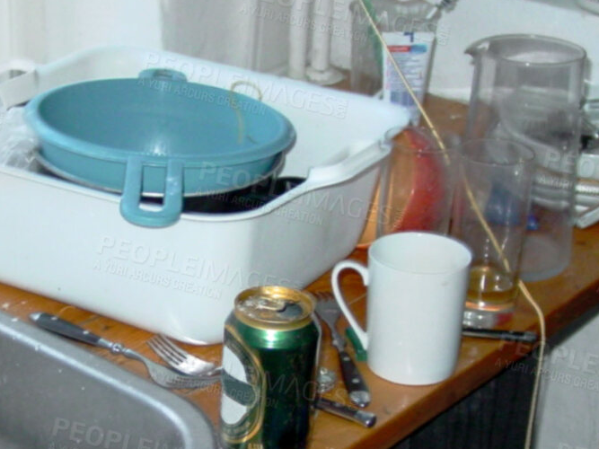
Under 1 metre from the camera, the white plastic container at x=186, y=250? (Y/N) N.
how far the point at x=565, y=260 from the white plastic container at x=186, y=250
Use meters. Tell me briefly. Around 0.40 metres, point to point.
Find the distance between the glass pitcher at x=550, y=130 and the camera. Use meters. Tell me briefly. Looks like 1.96 metres.
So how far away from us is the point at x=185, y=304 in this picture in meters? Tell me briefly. I'd estimate 1.69 metres.
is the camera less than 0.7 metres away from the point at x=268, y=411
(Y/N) N.
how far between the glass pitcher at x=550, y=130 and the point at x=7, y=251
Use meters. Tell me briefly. Best guess: 0.55 metres.
